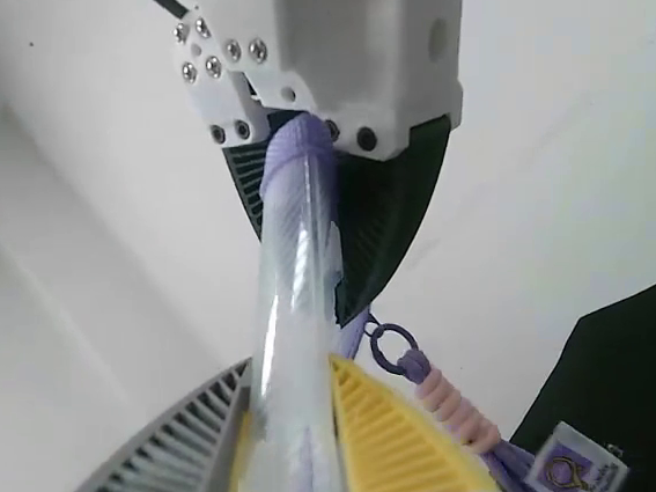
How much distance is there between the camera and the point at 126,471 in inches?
4.05

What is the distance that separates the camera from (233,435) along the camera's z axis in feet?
0.404

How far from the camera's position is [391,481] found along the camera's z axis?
0.112 m

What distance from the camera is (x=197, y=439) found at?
115 mm

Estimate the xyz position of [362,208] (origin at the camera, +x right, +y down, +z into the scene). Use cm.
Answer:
(1.2, -1.2, 17.7)

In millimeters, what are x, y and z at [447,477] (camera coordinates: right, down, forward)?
(24, 47, 110)

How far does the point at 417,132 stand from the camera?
0.158 meters

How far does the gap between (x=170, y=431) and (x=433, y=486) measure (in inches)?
2.23

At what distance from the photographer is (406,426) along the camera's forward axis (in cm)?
12.5

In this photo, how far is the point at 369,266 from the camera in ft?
0.610

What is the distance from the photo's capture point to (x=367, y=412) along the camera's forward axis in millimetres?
131

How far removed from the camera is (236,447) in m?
0.124

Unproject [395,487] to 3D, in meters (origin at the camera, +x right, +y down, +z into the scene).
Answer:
(0.014, 0.050, 0.110)
